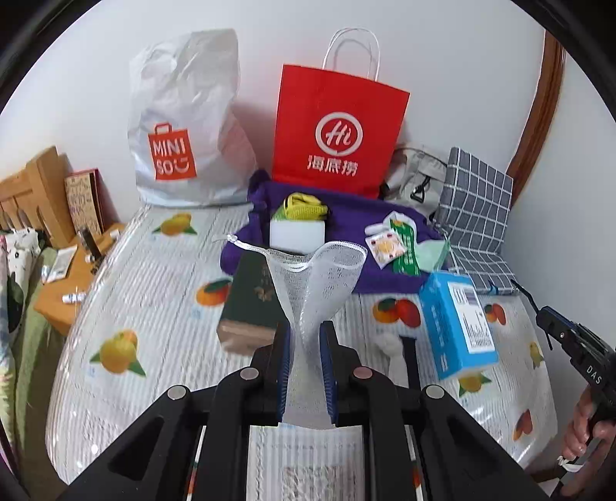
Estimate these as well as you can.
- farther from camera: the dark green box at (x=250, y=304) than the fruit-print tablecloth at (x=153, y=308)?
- No.
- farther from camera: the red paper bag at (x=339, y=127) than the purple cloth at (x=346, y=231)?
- No.
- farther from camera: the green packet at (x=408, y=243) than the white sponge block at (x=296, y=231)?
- Yes.
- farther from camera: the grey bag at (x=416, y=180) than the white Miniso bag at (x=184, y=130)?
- Yes.
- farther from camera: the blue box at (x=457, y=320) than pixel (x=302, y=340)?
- Yes.
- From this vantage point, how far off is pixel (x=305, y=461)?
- 18.3 centimeters.
